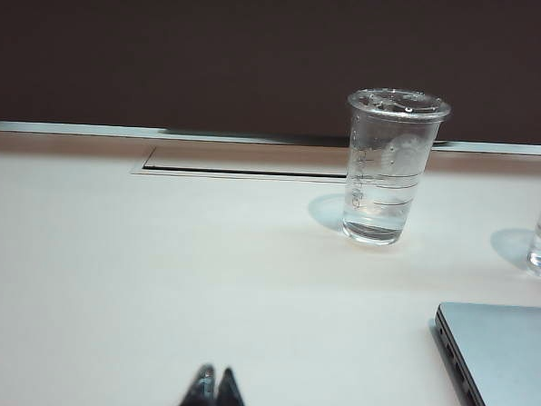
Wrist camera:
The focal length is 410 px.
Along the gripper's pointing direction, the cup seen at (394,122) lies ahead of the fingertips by 301 mm.
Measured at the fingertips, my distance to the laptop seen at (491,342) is 273 mm.
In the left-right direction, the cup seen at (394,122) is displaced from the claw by 128 mm right.
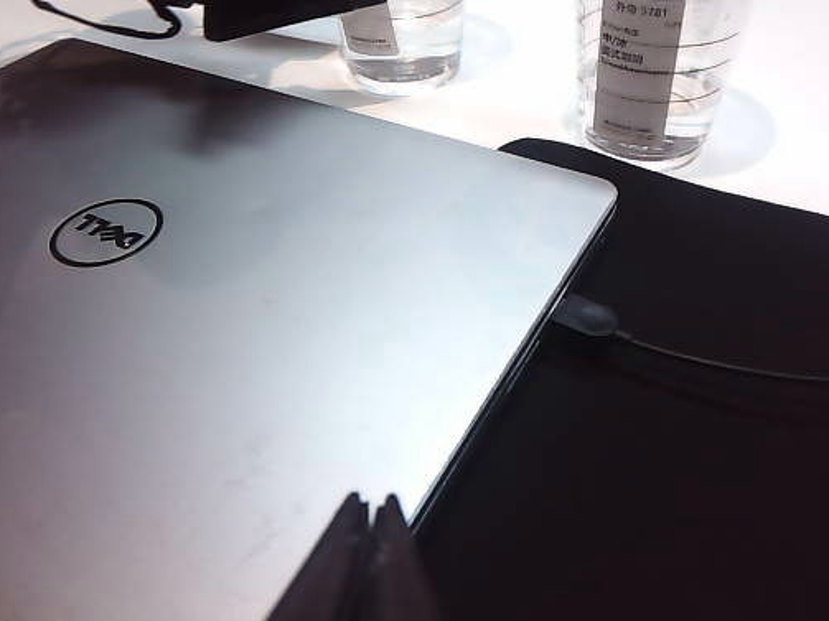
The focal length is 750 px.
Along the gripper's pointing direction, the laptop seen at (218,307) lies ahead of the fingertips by 134 mm.
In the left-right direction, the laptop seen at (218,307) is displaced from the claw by 69 mm left.
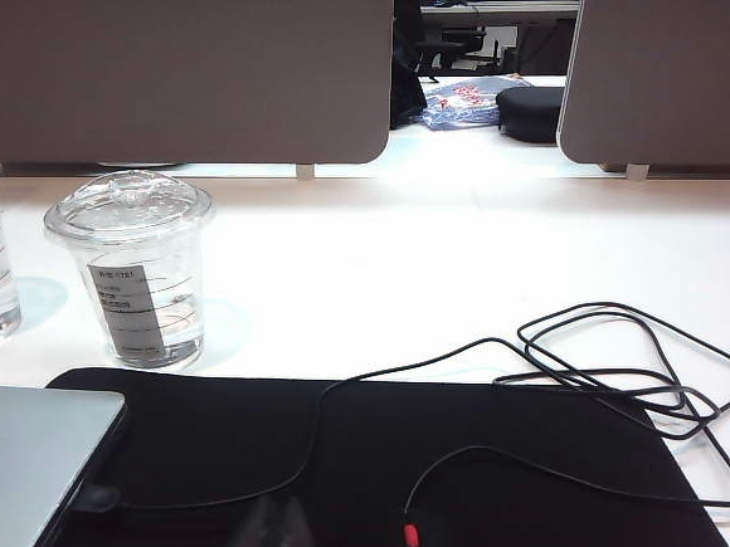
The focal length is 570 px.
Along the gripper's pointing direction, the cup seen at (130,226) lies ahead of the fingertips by 228 mm.
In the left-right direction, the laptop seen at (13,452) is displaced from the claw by 151 mm left.
